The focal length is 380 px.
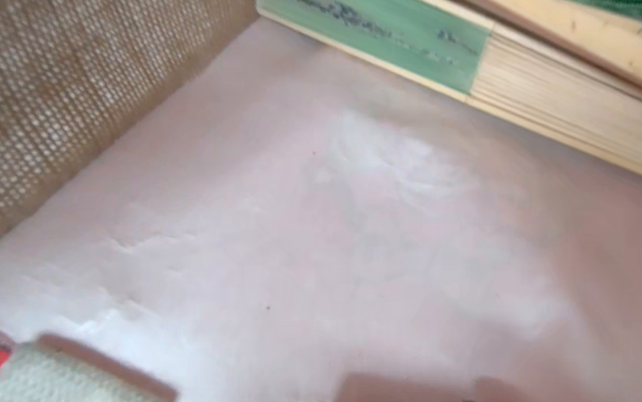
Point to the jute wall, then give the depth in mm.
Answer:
(36, 24), 133 mm

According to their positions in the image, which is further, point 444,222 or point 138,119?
point 138,119

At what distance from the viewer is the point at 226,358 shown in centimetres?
12.4

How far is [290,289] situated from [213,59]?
109 mm

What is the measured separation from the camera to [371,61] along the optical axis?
17.4 cm

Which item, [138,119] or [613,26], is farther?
[138,119]

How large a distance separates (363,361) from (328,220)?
0.047 meters

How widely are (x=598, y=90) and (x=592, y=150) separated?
0.024 m

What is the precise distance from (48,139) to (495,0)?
0.513 feet

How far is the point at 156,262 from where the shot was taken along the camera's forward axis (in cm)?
13.8

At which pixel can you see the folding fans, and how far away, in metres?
[508,42], 0.133 metres

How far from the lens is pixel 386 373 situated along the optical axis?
0.392 feet

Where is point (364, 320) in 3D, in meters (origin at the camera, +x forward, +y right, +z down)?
(0.126, 0.015, 0.037)

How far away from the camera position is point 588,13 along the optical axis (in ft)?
0.371

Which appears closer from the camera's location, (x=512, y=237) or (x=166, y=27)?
(x=512, y=237)

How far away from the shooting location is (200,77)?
18.0 centimetres

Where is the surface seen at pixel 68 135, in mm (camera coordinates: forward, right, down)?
(151, -84, -21)

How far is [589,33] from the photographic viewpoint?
0.371 ft

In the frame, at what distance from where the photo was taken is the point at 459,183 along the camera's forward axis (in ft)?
0.472
